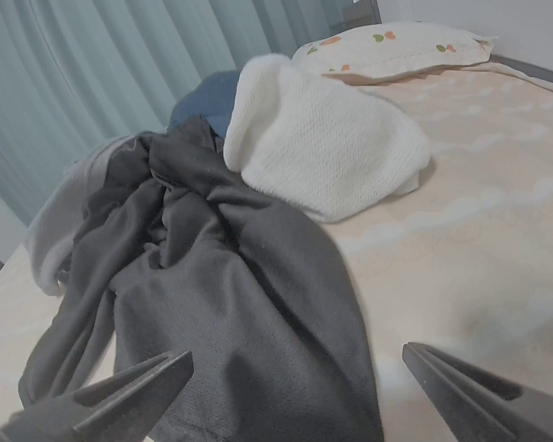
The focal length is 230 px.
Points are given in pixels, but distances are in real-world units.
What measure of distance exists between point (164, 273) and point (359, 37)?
0.535 meters

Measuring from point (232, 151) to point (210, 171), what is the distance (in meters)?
0.033

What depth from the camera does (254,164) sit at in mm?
159

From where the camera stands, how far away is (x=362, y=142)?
139 millimetres

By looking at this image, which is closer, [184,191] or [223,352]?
[223,352]

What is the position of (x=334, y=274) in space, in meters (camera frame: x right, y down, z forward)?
(0.030, 0.027, 0.114)

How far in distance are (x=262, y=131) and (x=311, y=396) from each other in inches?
5.67

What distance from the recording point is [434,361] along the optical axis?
0.195ft

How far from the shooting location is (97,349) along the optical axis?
136 mm

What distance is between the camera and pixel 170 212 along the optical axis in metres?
0.161

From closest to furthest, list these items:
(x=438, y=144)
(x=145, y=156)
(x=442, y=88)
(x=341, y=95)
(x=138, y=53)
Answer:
(x=341, y=95), (x=438, y=144), (x=145, y=156), (x=442, y=88), (x=138, y=53)

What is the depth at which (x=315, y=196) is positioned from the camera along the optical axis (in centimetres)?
14.8

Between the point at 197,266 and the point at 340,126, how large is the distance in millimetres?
122

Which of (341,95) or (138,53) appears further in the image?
(138,53)

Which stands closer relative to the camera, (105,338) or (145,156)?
(105,338)

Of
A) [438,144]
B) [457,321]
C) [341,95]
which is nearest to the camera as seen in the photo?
[457,321]

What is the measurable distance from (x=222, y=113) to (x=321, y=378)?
209 millimetres

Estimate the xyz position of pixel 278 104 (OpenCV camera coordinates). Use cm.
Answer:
(0.0, -7.2, 13.5)

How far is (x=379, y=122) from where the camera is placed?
14.1cm

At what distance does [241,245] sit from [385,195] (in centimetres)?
10.0

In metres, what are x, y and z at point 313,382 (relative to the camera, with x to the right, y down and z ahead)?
(0.014, 0.063, 0.076)

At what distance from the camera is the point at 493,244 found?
0.312 feet

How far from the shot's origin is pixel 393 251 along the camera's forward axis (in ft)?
0.392
